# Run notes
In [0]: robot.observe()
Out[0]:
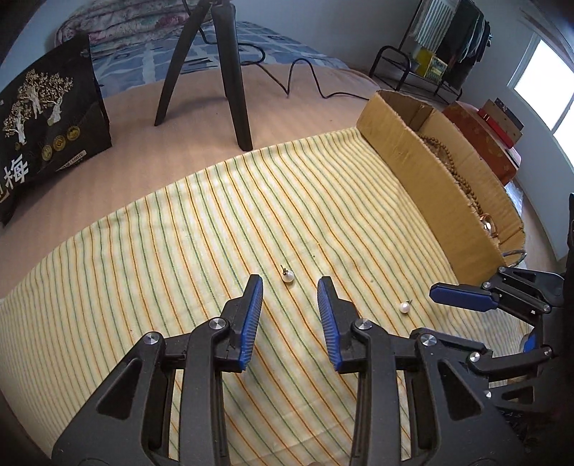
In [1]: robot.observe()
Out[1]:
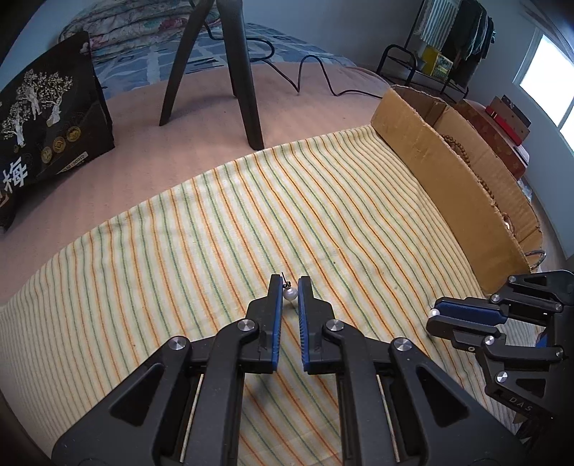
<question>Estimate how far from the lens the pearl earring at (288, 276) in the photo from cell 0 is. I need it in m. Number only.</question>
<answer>0.149</answer>
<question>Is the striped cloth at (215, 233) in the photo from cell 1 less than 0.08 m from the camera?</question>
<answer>no</answer>
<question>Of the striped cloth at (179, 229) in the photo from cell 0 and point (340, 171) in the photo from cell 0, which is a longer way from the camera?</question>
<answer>point (340, 171) in the photo from cell 0</answer>
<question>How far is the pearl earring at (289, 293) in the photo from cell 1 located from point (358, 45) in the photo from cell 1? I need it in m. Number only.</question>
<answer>2.116</answer>
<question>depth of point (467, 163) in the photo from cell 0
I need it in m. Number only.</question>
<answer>0.257</answer>
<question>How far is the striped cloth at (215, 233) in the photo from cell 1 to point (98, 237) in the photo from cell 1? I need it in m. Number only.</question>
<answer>0.098</answer>
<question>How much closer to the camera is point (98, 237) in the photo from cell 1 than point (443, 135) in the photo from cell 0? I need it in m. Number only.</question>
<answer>0.160</answer>
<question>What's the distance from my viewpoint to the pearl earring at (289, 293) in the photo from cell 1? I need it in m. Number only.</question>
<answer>0.123</answer>
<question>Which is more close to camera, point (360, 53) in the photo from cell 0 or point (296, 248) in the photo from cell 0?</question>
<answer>point (296, 248) in the photo from cell 0</answer>
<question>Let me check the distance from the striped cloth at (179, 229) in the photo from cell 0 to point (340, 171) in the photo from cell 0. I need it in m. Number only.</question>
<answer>0.161</answer>
